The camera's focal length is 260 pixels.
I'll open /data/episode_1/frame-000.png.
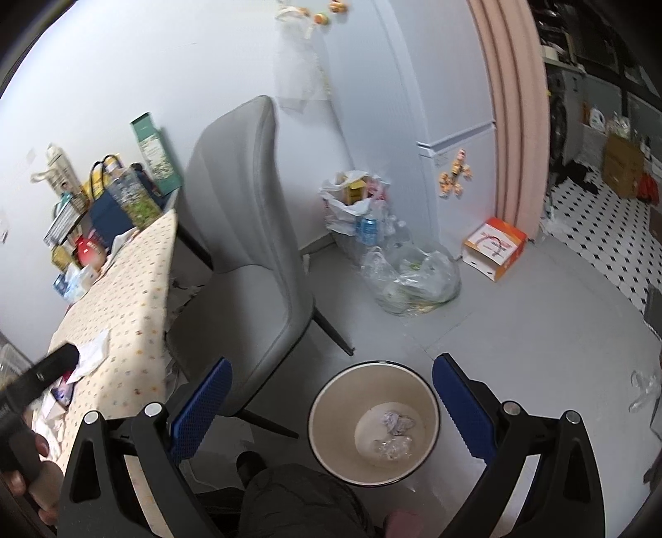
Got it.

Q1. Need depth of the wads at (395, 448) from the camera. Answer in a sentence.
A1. Along the camera's viewing axis, the wads at (395, 448) is 51.1 cm out.

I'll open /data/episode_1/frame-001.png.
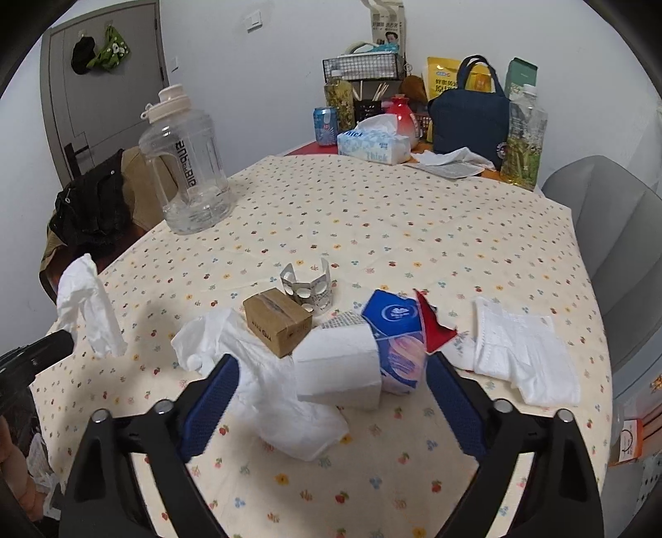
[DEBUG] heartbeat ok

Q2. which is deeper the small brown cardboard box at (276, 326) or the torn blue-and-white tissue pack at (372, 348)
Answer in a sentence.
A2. Of the pair the small brown cardboard box at (276, 326) and the torn blue-and-white tissue pack at (372, 348), the one farther out is the small brown cardboard box.

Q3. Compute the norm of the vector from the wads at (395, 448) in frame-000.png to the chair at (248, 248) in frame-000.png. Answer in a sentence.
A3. As the crow flies, the wads at (395, 448) in frame-000.png to the chair at (248, 248) in frame-000.png is 69.0 cm.

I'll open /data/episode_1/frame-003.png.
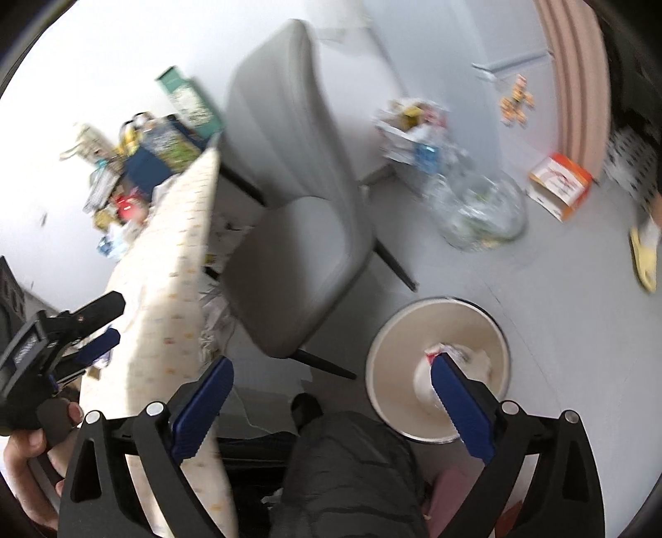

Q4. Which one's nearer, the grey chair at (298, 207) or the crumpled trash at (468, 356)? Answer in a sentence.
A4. Of the crumpled trash at (468, 356) and the grey chair at (298, 207), the one nearer the lens is the crumpled trash.

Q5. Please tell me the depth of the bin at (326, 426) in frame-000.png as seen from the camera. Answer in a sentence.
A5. Seen from the camera, the bin at (326, 426) in frame-000.png lies at a depth of 47.1 cm.

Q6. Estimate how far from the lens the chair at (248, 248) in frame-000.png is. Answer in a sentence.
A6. The chair at (248, 248) in frame-000.png is at a depth of 73.8 cm.

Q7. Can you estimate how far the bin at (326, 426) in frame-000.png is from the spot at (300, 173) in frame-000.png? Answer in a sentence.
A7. The Euclidean distance from the spot at (300, 173) in frame-000.png to the bin at (326, 426) in frame-000.png measures 102.6 cm.

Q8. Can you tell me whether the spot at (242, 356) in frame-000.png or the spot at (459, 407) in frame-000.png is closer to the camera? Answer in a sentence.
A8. Of the spot at (459, 407) in frame-000.png and the spot at (242, 356) in frame-000.png, the one nearer the lens is the spot at (459, 407) in frame-000.png.

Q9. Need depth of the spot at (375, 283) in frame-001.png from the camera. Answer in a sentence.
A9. The distance between the lens and the spot at (375, 283) in frame-001.png is 22.7 cm.

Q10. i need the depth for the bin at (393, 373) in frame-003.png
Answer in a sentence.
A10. Along the camera's viewing axis, the bin at (393, 373) in frame-003.png is 48.6 cm out.

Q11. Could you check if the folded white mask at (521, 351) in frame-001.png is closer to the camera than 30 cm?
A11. yes

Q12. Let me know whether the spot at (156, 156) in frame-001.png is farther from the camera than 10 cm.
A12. yes

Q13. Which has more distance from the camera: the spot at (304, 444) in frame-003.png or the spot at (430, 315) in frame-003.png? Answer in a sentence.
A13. Of the spot at (430, 315) in frame-003.png and the spot at (304, 444) in frame-003.png, the one sitting further away is the spot at (430, 315) in frame-003.png.

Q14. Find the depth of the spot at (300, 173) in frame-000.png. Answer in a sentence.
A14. In camera coordinates, the spot at (300, 173) in frame-000.png has a depth of 109.6 cm.

